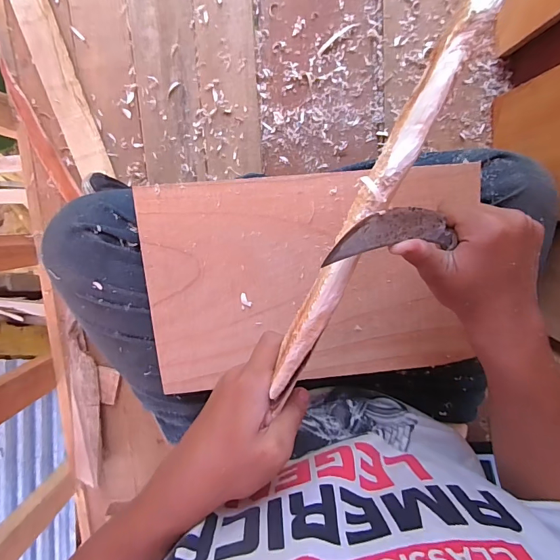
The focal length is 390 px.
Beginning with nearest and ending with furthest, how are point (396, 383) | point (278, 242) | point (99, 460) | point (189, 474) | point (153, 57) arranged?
1. point (189, 474)
2. point (278, 242)
3. point (396, 383)
4. point (153, 57)
5. point (99, 460)

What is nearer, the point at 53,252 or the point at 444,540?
the point at 444,540

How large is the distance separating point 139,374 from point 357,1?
571 millimetres

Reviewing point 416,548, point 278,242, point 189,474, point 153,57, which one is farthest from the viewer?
point 153,57

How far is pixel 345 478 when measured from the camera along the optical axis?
310mm

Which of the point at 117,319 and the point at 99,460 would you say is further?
the point at 99,460

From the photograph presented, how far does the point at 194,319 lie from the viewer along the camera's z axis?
0.39m

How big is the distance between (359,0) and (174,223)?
435 millimetres

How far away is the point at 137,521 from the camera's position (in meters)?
0.29

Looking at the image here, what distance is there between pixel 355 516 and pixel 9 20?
0.75 meters

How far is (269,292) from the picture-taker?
38.8cm

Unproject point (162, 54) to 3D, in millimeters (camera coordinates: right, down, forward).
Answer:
(-170, -327, 571)

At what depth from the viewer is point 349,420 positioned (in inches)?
16.16

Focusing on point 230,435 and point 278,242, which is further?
point 278,242

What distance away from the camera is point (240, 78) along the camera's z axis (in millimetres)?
568

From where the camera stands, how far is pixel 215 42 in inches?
22.20

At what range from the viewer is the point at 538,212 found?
0.39 metres

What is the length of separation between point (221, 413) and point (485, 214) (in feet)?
0.76

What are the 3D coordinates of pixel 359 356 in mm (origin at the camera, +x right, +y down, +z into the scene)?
(82, 79, 404)

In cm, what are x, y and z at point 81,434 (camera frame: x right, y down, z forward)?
(-32.7, 25.5, 65.6)

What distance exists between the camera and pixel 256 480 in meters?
0.27

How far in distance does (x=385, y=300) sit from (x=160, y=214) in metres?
0.24

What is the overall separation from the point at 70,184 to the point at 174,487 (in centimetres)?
49.1
